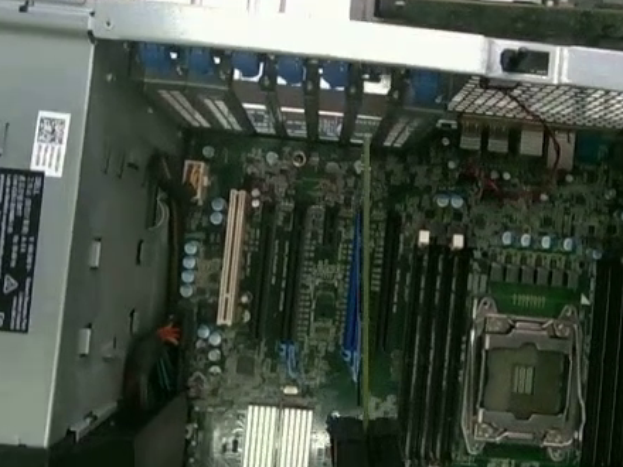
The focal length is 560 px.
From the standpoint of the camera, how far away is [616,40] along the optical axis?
342 millimetres

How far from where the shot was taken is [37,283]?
8.81 inches

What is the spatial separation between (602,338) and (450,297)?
106 millimetres

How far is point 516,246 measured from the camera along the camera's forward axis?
1.198 ft

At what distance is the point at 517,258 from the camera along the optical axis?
0.365 metres

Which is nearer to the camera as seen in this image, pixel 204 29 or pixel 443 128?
pixel 204 29

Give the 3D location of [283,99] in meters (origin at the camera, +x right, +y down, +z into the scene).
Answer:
(-0.013, -0.066, 0.276)

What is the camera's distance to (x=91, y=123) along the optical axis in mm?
231

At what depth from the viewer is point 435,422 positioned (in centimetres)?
36.1

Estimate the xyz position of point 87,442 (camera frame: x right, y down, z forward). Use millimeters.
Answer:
(-95, 89, 240)

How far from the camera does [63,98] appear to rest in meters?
0.226

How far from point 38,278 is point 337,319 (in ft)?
0.635

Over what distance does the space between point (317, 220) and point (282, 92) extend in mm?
121

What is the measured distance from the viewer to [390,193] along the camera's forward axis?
36.9cm

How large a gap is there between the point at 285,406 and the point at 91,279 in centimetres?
16.7

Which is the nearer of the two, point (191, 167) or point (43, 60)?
point (43, 60)
